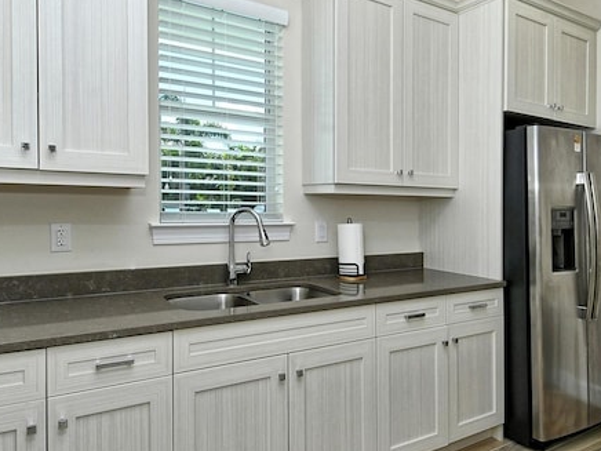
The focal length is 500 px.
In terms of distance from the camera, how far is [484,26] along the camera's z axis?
2.77m

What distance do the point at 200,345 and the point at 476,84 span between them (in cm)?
210

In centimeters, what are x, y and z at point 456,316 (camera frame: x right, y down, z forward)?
(78, 45, 250)

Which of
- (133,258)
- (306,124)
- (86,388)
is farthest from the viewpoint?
(306,124)

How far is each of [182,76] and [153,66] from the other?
147 millimetres

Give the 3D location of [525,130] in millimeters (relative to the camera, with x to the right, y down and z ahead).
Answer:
(1155, -488, 2583)

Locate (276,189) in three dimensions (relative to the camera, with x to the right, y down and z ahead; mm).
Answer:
(-130, -192, 2668)

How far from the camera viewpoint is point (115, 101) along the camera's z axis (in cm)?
186

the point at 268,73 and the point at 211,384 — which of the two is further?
the point at 268,73

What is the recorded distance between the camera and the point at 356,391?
2156 millimetres

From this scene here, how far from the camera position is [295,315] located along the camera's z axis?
1.98 m

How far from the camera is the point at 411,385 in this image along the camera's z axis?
7.67 ft

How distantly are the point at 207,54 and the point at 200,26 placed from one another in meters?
0.13

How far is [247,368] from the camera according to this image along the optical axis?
1.87 m

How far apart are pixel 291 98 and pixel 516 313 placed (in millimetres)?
1654

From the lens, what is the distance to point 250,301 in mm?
2362

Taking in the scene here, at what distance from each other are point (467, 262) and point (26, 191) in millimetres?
2279

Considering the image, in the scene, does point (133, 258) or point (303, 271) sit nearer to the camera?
point (133, 258)

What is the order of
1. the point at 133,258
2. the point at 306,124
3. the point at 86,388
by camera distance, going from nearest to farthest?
the point at 86,388 < the point at 133,258 < the point at 306,124

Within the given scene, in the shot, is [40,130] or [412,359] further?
[412,359]

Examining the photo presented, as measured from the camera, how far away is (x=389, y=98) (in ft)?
8.68

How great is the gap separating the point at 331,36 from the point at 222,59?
21.9 inches

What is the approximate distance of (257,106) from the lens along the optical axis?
8.52 ft
